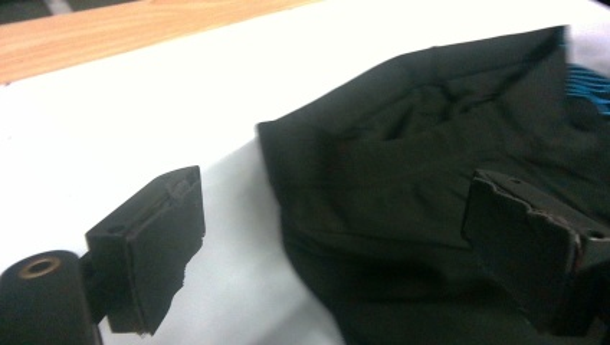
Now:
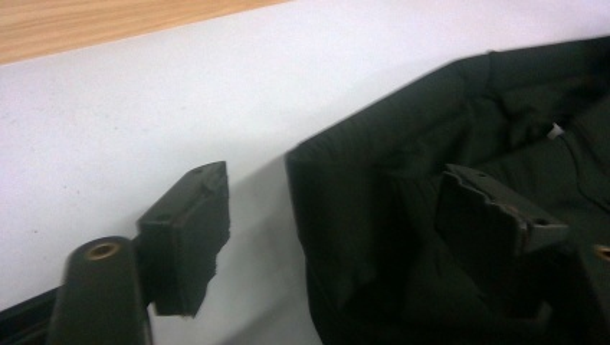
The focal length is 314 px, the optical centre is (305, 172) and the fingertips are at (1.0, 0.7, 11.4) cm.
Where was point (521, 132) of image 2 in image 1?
[458, 110]
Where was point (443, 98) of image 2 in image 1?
[389, 85]
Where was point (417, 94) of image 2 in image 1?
[367, 82]
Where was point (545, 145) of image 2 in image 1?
[471, 115]
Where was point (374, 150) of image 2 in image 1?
[335, 127]
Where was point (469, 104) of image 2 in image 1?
[418, 91]
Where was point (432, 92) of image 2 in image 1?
[379, 80]
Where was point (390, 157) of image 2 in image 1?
[348, 132]
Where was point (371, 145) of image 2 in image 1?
[332, 123]
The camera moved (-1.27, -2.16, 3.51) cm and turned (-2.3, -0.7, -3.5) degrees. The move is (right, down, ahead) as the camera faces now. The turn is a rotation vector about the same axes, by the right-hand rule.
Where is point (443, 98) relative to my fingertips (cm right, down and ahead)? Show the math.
Match in image 1: (389, 85)
Lens distortion: small
Without the rotation = (389, 85) rotated by (2.3, 0.7, 3.5) degrees = (400, 76)
Disparity in x = 400 − 443 = -43 px
Pixels from centre = 400 − 305 = 95 px
Depth = (focal length × move right − pixels from centre × move ahead) / disparity = (314 × (-1.27) − 95 × 3.51) / (-43) = (-398.78 − 333.45) / (-43) = -732.23 / (-43) = 17.0 cm
Right of the camera ≈ 7.6 cm
Down from the camera ≈ -4.1 cm
Offset = (right, down, depth) − fingertips = (7.6, -4.1, 17.0) − (1.0, 0.7, 11.4) = (6.6, -4.8, 5.6) cm
Is that point where the fingertips would close? no
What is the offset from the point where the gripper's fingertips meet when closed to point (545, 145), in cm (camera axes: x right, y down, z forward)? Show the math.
Match in image 1: (471, 115)
Lens distortion: small
Without the rotation = (471, 115) rotated by (2.3, 0.7, 3.5) degrees = (481, 112)
Disparity in x = 481 − 545 = -64 px
Pixels from centre = 481 − 305 = 176 px
Depth = (focal length × move right − pixels from centre × move ahead) / disparity = (314 × (-1.27) − 176 × 3.51) / (-64) = (-398.78 − 617.76) / (-64) = -1016.54 / (-64) = 15.9 cm
Right of the camera ≈ 12.4 cm
Down from the camera ≈ -1.4 cm
Offset = (right, down, depth) − fingertips = (12.4, -1.4, 15.9) − (1.0, 0.7, 11.4) = (11.4, -2.1, 4.5) cm
Is that point where the fingertips would close? no
